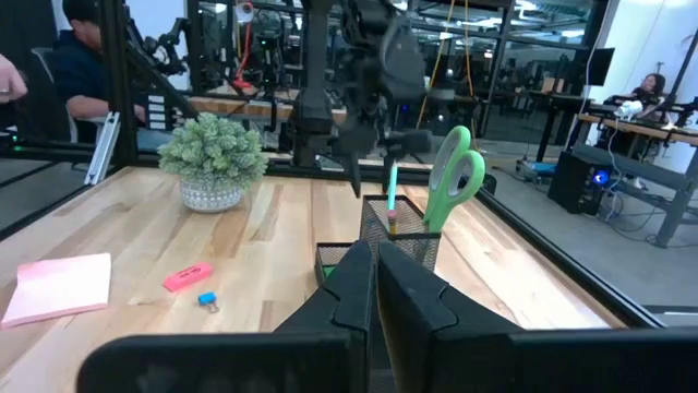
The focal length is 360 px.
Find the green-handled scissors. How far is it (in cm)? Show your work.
Pixel: (454, 156)
Opposite edges: (438, 230), (469, 137)
Size in the image = sqrt((469 - 438)^2 + (230 - 137)^2) = 98 px
Physical size ≈ 9.0 cm
Distance = focal length * physical size / size in the image = 360 * 9.0 / 98 = 33.1 cm
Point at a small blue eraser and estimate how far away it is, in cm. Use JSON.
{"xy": [207, 299], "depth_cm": 35.5}
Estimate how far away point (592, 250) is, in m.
2.489
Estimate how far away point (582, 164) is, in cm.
306.9
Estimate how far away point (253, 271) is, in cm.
41.6
